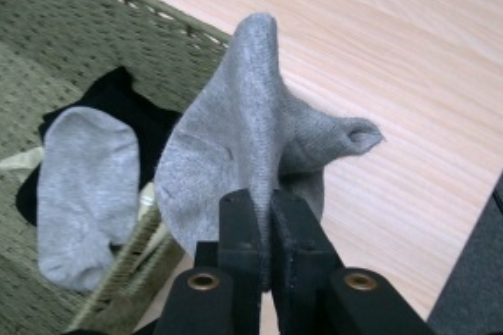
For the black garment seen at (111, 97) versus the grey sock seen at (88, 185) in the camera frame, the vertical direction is up.
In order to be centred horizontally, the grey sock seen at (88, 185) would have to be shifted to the right.
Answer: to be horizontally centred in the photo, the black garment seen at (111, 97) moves right.
